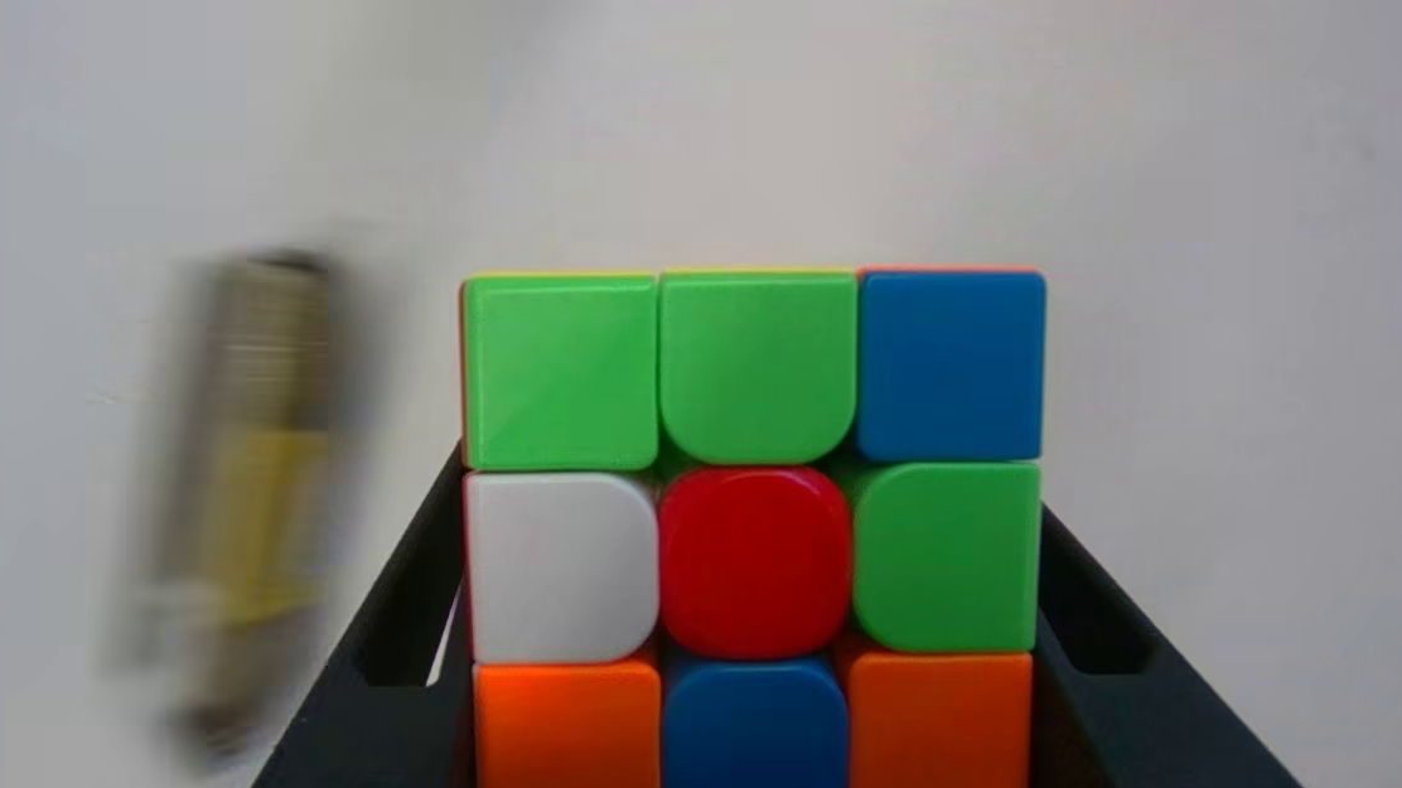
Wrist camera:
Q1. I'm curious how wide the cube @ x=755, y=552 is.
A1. 1.9 cm

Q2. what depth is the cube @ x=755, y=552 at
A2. 8.1 cm

